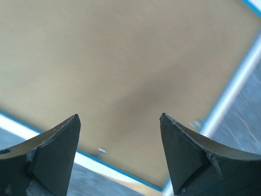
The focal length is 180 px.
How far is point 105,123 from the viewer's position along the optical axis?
0.248 metres

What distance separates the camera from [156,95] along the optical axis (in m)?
0.261

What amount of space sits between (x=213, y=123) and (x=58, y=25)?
0.271 m

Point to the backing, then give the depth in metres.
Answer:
(113, 61), 0.238 metres

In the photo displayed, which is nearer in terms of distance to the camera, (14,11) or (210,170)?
(210,170)

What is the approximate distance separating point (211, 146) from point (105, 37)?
19.3 centimetres

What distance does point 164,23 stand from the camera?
25.1 cm

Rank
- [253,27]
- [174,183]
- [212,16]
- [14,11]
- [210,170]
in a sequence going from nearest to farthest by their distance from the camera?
[210,170] → [174,183] → [14,11] → [212,16] → [253,27]

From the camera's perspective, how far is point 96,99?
24.1 cm

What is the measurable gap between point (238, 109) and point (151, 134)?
0.158 metres

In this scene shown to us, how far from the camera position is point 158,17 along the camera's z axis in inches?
9.76

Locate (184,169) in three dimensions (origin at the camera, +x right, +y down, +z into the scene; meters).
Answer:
(0.029, 0.038, 0.095)

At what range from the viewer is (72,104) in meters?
0.234

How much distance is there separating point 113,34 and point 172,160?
17.8 centimetres

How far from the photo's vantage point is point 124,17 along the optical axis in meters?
0.234

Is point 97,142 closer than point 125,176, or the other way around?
point 97,142

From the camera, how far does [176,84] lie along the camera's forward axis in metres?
0.268

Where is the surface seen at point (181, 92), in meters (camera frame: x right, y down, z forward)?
(0.077, -0.008, 0.273)
